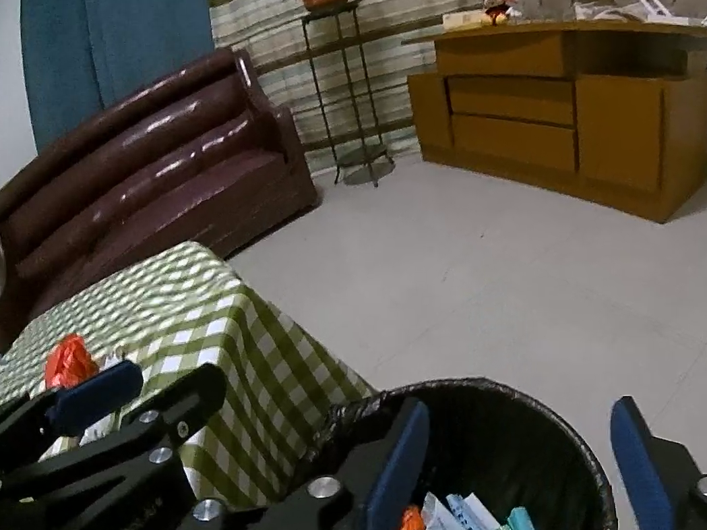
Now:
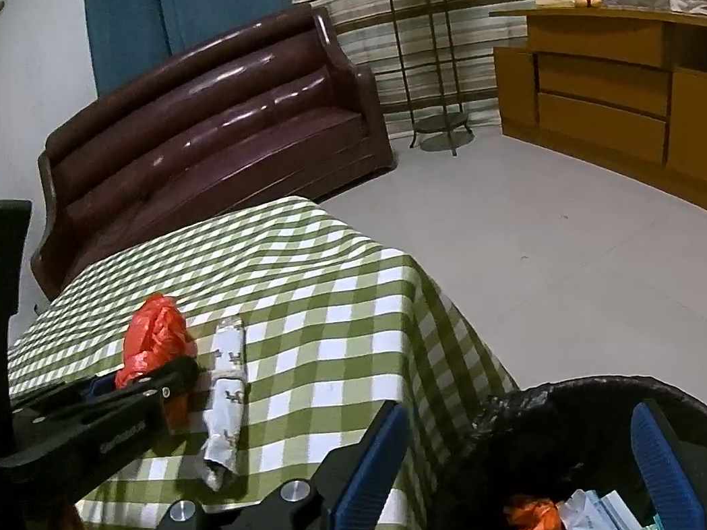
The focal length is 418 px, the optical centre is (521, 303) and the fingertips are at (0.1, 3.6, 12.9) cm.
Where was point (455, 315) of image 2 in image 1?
[297, 333]
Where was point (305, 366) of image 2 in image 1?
[152, 380]
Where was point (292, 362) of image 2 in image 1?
[146, 378]
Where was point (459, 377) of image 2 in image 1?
[312, 392]
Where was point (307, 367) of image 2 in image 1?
[153, 380]
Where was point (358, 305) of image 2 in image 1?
[197, 329]
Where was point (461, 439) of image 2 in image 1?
[312, 449]
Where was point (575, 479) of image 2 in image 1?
[435, 483]
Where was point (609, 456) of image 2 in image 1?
[471, 458]
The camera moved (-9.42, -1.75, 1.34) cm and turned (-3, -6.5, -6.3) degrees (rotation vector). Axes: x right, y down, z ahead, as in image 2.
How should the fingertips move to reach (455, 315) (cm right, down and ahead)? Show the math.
In image 1: (297, 333)
Lens distortion: too large to triangulate
Estimated depth: about 29.8 cm
Right of the camera = (x - centre x) * depth / focal length = (455 - 521) * 29.8 / 418 = -4.7 cm
Down from the camera = (y - centre y) * depth / focal length = (315 - 303) * 29.8 / 418 = 0.9 cm
Offset = (right, down, depth) - fingertips = (-4.7, 0.9, 29.8) - (0.1, 3.6, 12.9) = (-4.8, -2.7, 16.9) cm
Would closing now pinch that exact spot? no
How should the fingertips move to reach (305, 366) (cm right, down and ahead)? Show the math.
In image 1: (152, 380)
Lens distortion: too large to triangulate
Estimated depth: about 18.3 cm
Right of the camera: about -10.6 cm
Down from the camera: about 3.1 cm
Offset = (right, down, depth) - fingertips = (-10.6, 3.1, 18.3) - (0.1, 3.6, 12.9) = (-10.7, -0.5, 5.4) cm
Would closing now pinch that exact spot? no
